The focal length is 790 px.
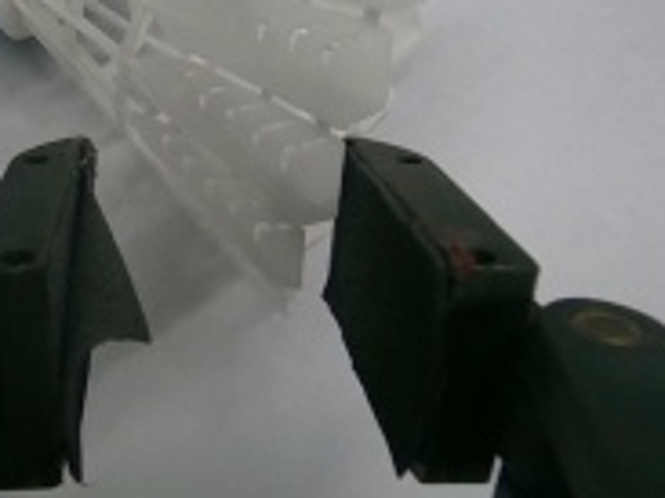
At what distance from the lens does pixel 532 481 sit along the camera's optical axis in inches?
3.15

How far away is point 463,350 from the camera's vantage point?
0.281 ft

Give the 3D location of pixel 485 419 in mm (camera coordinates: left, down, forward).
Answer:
(-16, 18, 90)

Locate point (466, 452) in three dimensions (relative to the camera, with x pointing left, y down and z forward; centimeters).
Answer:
(-1.4, 2.2, 9.1)

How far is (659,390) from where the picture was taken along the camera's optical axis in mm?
77

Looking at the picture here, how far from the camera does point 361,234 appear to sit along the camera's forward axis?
104 mm

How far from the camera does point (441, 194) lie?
99mm

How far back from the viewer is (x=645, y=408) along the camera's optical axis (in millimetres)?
74

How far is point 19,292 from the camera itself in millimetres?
75

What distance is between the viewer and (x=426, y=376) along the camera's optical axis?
0.288 feet

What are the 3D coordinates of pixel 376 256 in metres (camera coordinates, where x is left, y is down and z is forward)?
(-0.005, 0.001, 0.100)

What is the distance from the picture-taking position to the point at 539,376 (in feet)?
0.264
